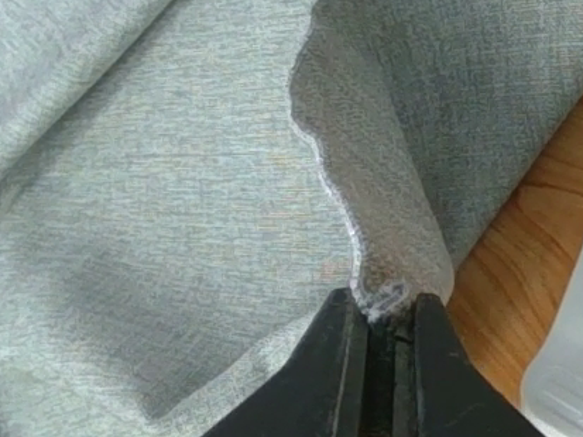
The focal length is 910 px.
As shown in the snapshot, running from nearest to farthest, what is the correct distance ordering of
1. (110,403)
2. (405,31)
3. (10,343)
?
(405,31)
(110,403)
(10,343)

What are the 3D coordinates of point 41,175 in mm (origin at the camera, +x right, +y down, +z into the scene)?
(-101, -18, 385)

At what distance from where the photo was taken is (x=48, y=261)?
37.8 centimetres

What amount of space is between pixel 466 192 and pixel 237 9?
0.118 meters

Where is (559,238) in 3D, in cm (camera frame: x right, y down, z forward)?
(6.9, 0.5, 22.8)

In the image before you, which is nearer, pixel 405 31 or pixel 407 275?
pixel 407 275

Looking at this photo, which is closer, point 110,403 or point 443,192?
point 443,192

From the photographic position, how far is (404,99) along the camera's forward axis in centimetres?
21.9

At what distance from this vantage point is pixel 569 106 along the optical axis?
0.219m

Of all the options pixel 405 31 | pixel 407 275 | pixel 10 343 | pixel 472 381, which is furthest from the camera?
pixel 10 343

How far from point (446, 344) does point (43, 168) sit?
0.296 metres

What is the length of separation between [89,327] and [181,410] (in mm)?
54

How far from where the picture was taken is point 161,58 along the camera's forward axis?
332mm

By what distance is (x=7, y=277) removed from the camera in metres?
0.391

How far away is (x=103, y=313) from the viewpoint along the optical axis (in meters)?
0.352

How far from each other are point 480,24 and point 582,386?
0.293 feet

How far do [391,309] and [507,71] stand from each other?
106 mm

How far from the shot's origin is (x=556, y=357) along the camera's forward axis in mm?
207

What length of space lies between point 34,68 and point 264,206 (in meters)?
0.136

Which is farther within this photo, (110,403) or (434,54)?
(110,403)

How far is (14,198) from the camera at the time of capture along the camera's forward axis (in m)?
0.398

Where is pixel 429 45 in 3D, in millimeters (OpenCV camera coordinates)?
(34, -42, 219)

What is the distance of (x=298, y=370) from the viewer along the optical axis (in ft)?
0.363
